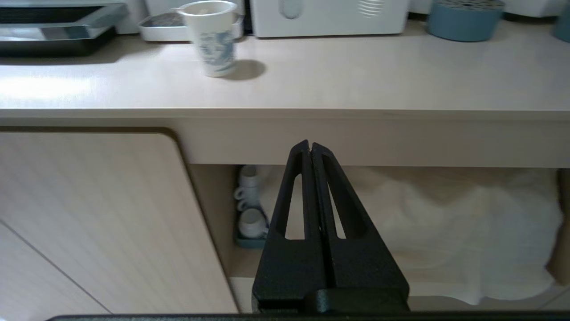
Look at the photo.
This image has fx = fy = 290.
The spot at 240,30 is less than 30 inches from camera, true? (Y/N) Y
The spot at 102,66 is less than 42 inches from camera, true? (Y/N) Y
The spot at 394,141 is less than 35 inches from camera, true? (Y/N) Y
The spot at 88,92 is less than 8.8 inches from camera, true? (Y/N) N
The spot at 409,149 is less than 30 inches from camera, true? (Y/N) Y
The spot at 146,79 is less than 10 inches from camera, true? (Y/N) N
